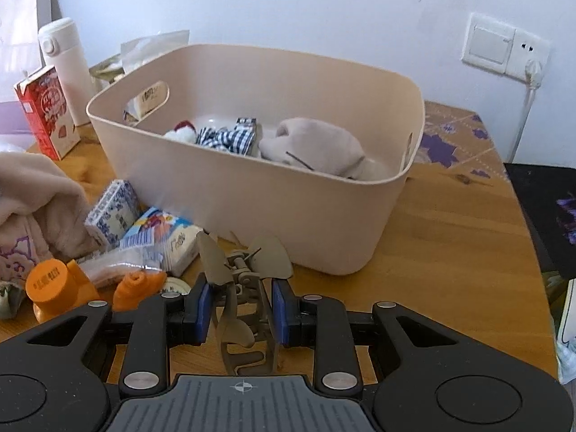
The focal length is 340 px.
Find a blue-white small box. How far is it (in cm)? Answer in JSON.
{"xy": [114, 215], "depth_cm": 28.5}
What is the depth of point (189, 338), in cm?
9.3
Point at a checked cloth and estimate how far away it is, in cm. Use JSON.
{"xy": [226, 137], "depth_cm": 31.7}
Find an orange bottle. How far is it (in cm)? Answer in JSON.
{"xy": [53, 283], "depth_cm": 19.6}
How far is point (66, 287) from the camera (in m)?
0.196
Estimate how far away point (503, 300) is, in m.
0.223
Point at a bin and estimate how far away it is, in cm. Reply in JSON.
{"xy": [290, 213], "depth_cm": 23.4}
